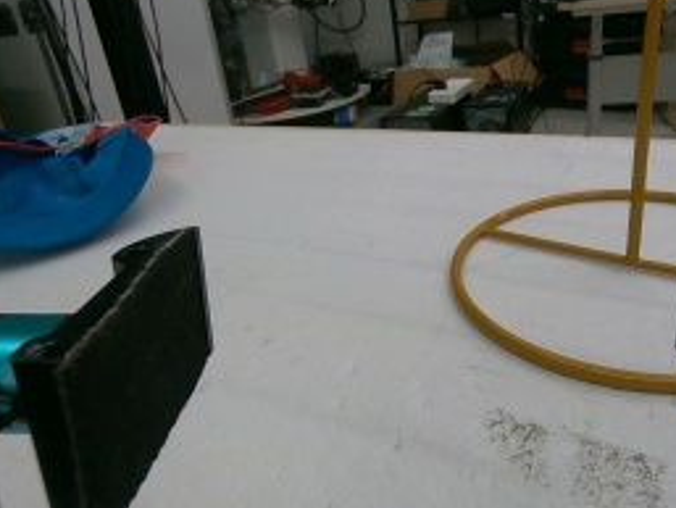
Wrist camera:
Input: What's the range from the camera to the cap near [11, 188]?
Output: ~42.1 cm
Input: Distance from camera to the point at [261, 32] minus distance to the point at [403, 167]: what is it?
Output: ~266.9 cm
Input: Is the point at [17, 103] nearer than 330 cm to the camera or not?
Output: Yes
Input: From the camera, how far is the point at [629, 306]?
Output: ~22.0 cm
